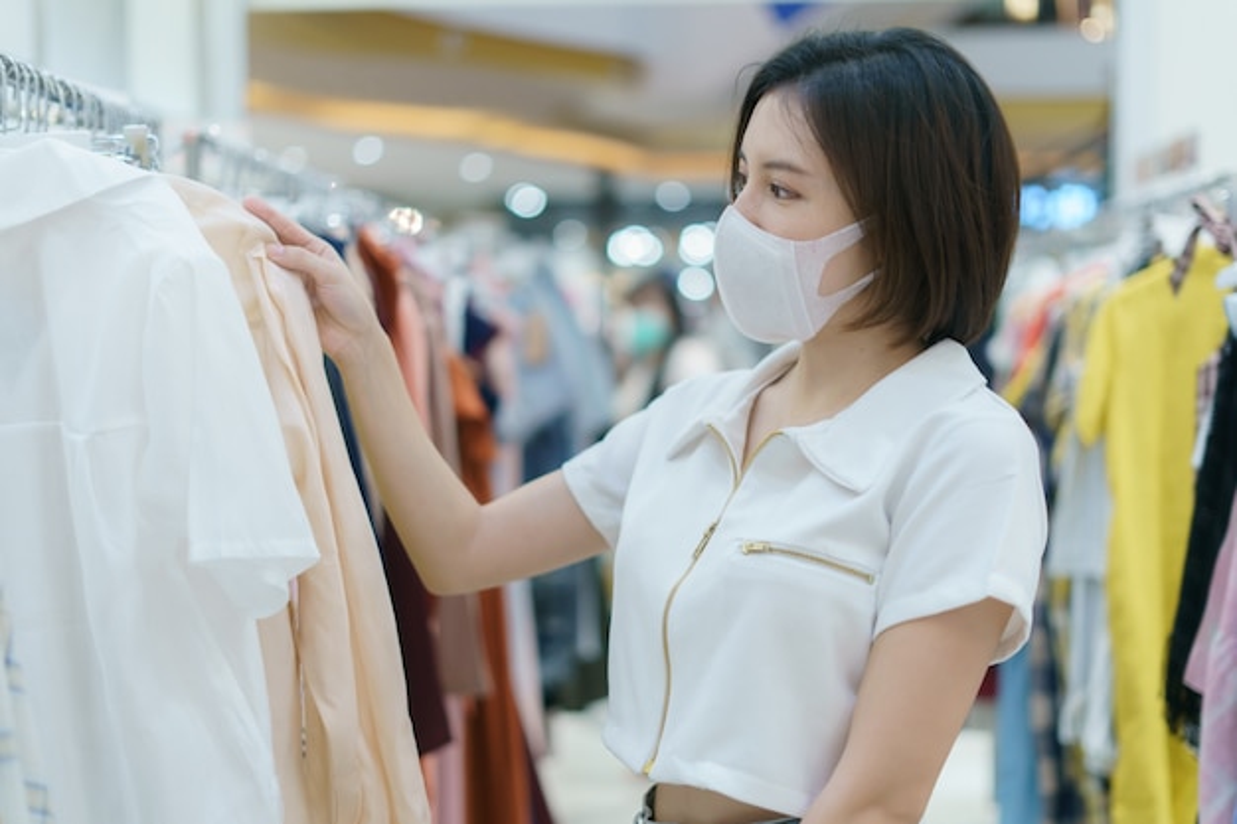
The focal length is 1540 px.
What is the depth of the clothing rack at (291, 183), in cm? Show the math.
Edges: (182, 143), (372, 222)
Actual size ≈ 32.2 cm
Size in the image = √((372 - 182)² + (222 - 143)²) = 206 px
Depth = focal length · actual size / size in the image = 1540 · 32.2 / 206 = 240.7 cm
